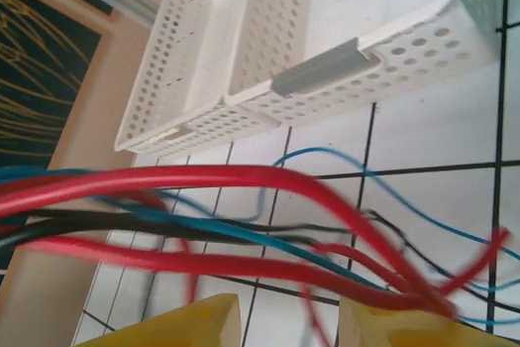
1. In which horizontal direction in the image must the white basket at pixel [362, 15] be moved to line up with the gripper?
left
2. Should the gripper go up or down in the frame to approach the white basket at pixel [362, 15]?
up
